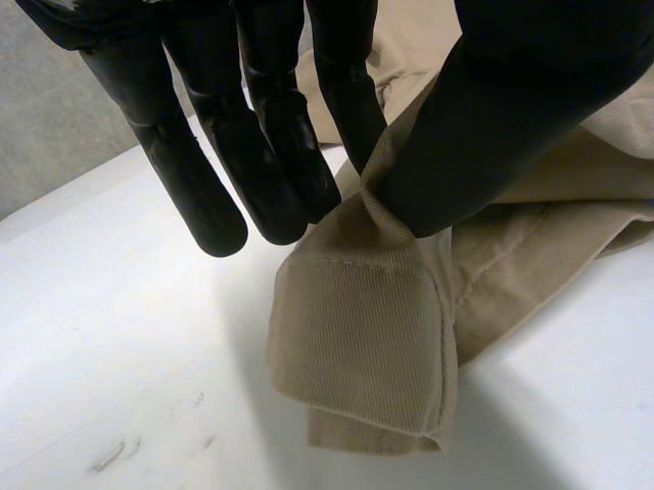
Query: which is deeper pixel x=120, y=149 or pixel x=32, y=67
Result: The farther one is pixel x=120, y=149.
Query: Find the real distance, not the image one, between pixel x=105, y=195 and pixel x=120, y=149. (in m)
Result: Looks like 0.15 m.
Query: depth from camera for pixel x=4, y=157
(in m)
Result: Approximately 0.59 m.
